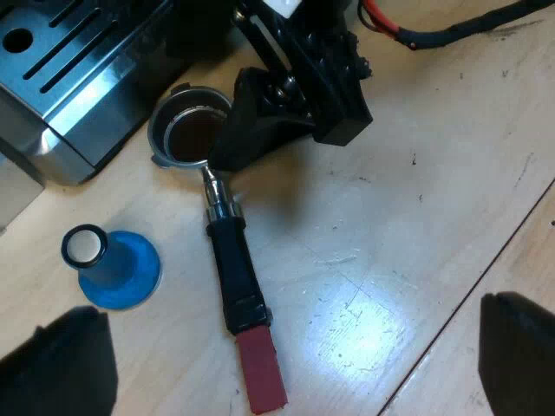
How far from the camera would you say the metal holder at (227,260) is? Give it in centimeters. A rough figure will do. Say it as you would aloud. thirty-two centimetres
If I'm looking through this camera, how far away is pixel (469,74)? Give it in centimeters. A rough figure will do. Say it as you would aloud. thirty-nine centimetres
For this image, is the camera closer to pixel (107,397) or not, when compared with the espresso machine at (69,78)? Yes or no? yes
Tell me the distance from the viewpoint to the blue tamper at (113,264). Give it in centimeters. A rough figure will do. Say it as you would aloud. thirty centimetres
